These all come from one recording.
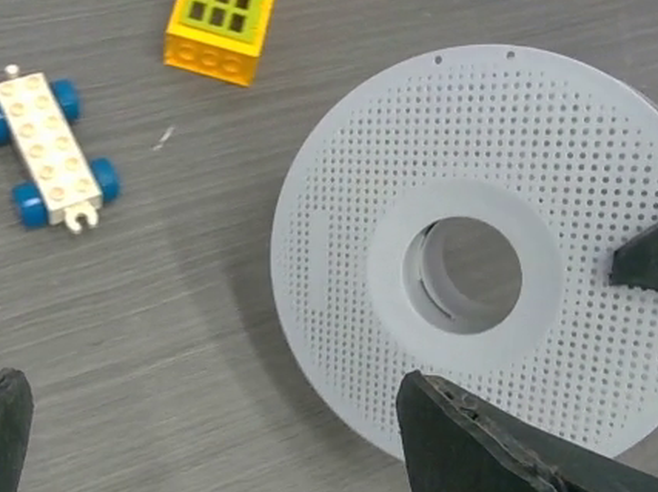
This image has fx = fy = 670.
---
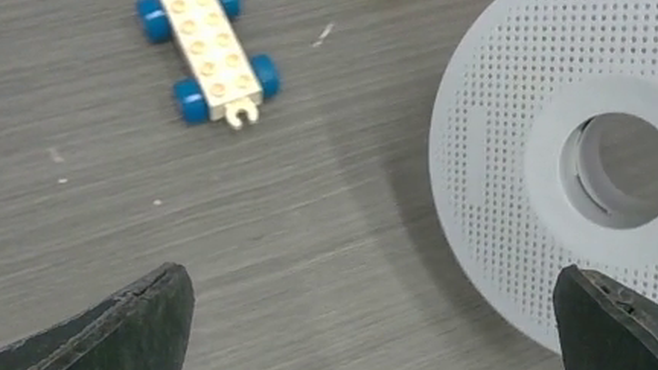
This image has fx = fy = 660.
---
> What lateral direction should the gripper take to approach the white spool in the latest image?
right
